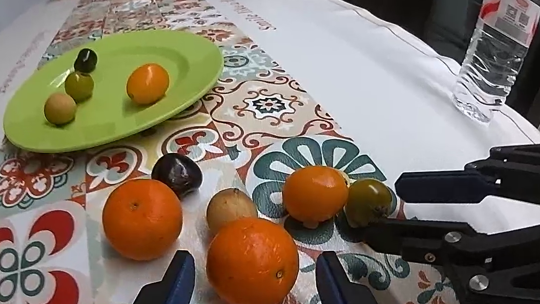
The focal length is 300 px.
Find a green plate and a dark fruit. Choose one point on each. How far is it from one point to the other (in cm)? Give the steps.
Green plate: at (107, 117), depth ≈ 22.3 cm
Dark fruit: at (178, 172), depth ≈ 16.2 cm
Difference across the image ≈ 9.3 cm
Depth difference = 22.3 − 16.2 = 6.1 cm
Straight-line distance = √(difference across the image² + depth difference²) = √(9.3² + 6.1²) = 11.1 cm
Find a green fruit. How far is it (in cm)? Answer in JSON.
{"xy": [370, 200], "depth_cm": 15.0}
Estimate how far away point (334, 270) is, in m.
0.102
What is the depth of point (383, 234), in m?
0.131
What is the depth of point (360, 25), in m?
0.440
